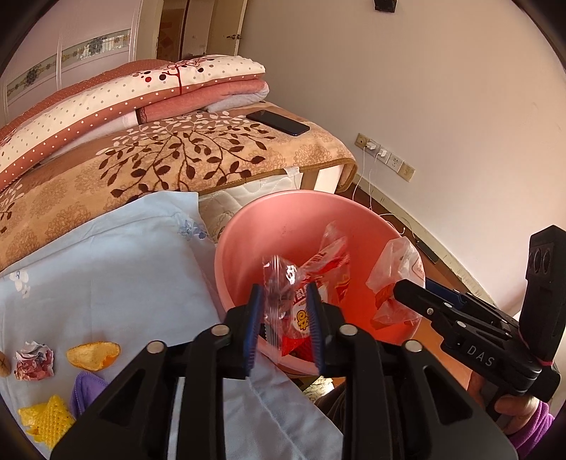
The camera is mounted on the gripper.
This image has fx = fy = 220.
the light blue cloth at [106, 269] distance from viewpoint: 183 mm
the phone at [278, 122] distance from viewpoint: 484 mm
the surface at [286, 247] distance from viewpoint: 334 mm
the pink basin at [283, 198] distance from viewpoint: 272 mm
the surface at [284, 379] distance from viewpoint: 151 mm
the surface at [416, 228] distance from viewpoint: 1108 mm
